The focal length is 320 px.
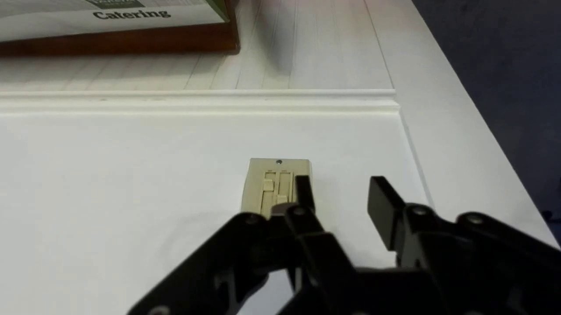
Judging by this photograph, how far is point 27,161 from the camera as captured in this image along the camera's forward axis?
17.38 inches

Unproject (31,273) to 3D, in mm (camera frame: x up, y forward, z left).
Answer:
(-116, 327, 254)

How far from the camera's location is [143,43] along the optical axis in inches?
23.46

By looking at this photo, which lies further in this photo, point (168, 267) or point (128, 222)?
point (128, 222)

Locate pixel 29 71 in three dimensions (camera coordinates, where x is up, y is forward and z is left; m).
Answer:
(0.164, 0.601, 0.471)

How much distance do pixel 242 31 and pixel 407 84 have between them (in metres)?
0.36

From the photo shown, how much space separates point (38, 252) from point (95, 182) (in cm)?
9.8

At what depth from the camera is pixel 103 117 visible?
1.645 ft

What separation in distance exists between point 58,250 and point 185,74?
34.0 centimetres

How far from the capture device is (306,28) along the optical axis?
2.214ft

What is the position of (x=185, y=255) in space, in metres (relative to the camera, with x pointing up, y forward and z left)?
(-0.099, 0.332, 0.099)

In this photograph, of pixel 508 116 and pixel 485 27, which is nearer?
pixel 485 27

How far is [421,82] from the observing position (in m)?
0.52

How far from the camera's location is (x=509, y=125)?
4.999 feet

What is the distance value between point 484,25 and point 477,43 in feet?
0.24

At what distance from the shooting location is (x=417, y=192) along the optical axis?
373mm

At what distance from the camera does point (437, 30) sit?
4.208ft

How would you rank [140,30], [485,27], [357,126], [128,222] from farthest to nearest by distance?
[485,27] → [140,30] → [357,126] → [128,222]

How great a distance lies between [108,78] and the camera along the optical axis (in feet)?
1.87

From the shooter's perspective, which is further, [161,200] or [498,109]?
[498,109]

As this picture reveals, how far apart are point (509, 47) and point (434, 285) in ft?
5.16

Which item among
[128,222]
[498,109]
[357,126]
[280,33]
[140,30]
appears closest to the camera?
[128,222]

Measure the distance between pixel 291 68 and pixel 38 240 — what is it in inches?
17.00
